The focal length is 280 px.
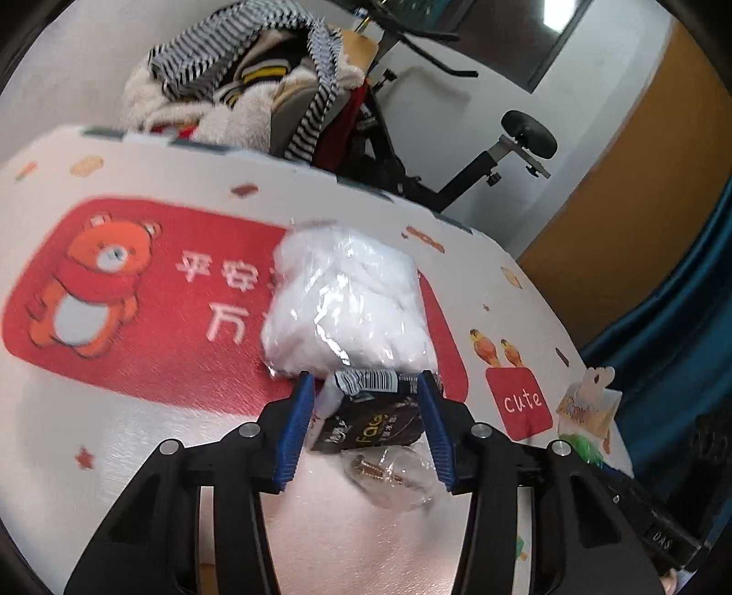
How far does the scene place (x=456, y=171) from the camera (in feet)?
3.400

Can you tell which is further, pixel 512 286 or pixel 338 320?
pixel 512 286

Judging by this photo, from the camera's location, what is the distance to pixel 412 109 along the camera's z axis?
1005 mm

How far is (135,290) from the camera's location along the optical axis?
0.461 ft

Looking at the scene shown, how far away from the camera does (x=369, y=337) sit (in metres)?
0.141

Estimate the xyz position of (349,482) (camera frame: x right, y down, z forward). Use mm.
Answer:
(-8, 96, 131)

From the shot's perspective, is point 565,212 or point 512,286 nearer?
point 512,286

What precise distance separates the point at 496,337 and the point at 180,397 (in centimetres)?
29.8

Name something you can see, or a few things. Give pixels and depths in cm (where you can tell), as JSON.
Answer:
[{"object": "exercise bike", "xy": [464, 180], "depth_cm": 81.9}, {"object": "black snack wrapper", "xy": [373, 424], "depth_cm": 12.8}, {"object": "red bear panel", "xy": [115, 284]}, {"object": "blue curtain", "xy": [677, 330]}, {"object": "printed cloth", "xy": [137, 435], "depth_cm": 9.3}, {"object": "white plastic bag", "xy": [348, 302], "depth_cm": 14.7}]

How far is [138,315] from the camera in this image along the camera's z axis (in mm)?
132

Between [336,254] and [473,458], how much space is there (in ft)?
0.426

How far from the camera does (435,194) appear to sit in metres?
0.886

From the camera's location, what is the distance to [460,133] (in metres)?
0.960

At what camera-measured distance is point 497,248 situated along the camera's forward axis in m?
0.527

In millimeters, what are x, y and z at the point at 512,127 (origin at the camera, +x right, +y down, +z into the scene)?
(459, -544, 652)

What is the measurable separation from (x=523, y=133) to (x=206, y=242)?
2.776ft

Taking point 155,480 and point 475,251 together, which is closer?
point 155,480

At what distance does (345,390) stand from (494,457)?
71 millimetres
